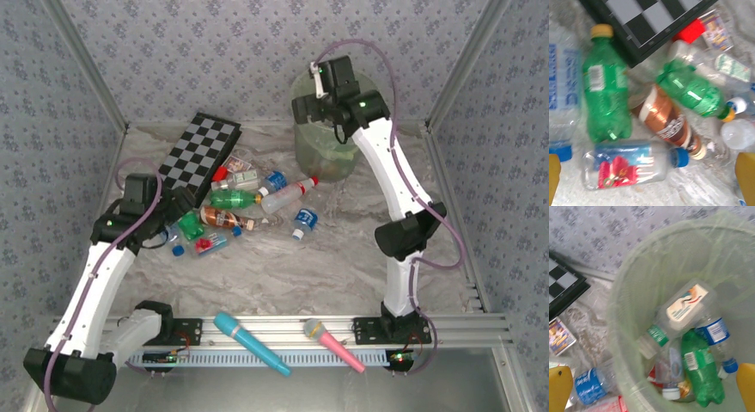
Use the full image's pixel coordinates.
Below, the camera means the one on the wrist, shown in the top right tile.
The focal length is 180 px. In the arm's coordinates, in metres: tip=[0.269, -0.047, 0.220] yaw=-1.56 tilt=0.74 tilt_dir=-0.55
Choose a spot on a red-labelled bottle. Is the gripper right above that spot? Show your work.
Red-labelled bottle: pixel (632, 167)
Where the gripper would land: (592, 139)
Error right in the image ≈ 0.051 m
Error up in the image ≈ -0.037 m
Image right, in the arm's axes = (cos(yaw), sin(yaw)) = (cos(-1.56), sin(-1.56)) = (0.011, -1.000)
Image up, in the arm's axes = (-sin(yaw), cos(yaw)) = (1.000, 0.011)
Move = error right × image right + error up × image up = 0.051 × (0.011, -1.000) + (-0.037) × (1.000, 0.011) = (-0.036, -0.051) m
Target = tip + move = (0.269, -0.047) + (-0.036, -0.051) = (0.233, -0.098) m
Length of the move = √((-0.036)² + (-0.051)²) = 0.062 m
Lined up (within 0.02 m)? 0.062 ≥ 0.02, so no
